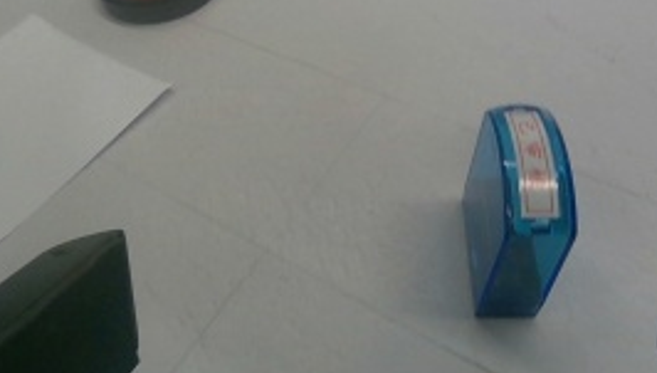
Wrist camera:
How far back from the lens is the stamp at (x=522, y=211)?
141 mm
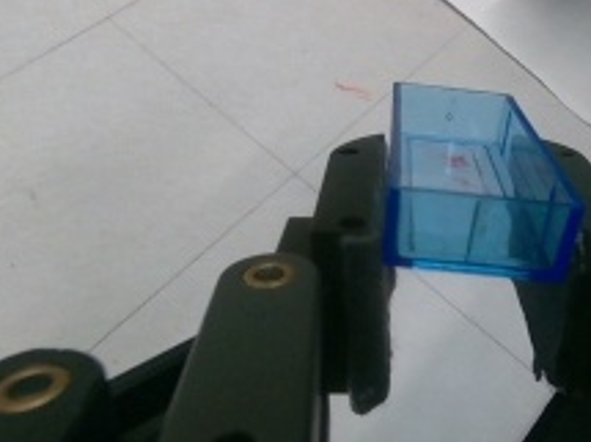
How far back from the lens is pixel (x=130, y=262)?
187 mm
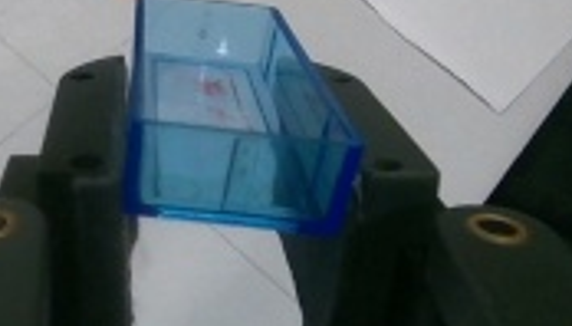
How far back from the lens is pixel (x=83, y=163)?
83 mm
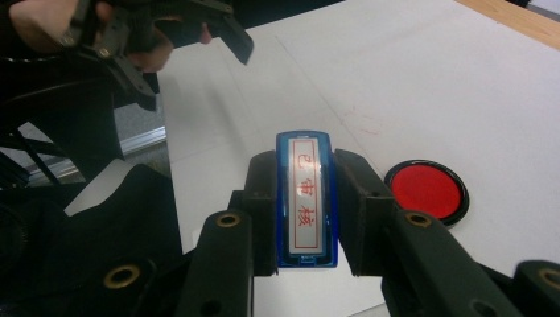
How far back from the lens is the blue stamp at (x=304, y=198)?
87 mm
